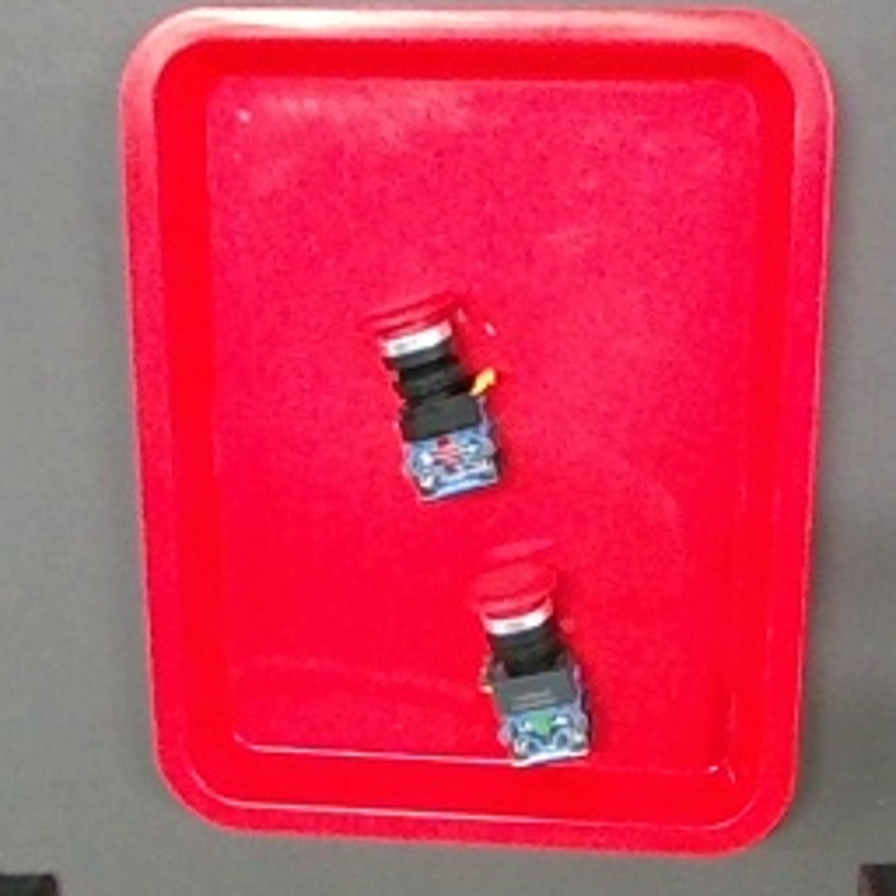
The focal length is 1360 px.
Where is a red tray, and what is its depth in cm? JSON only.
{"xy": [264, 642], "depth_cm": 57.9}
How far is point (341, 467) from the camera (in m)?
0.559
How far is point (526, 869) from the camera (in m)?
0.592
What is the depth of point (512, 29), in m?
0.501
